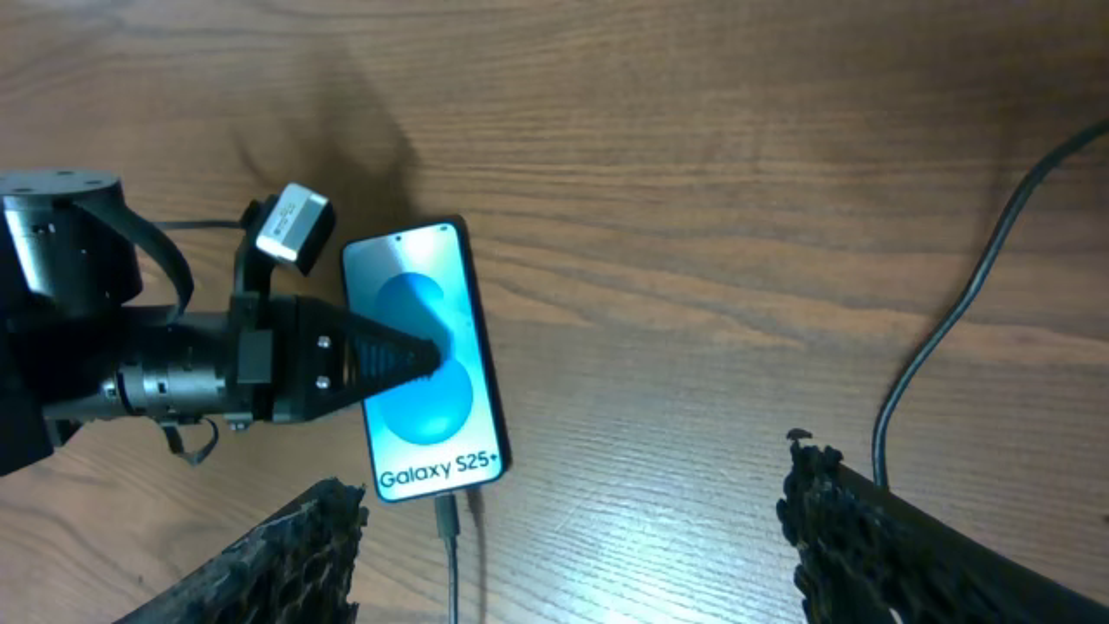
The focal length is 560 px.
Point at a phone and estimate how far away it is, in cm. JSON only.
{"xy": [437, 434], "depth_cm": 32.9}
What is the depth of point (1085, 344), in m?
0.220
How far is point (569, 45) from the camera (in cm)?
32.8
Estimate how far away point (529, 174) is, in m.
0.332
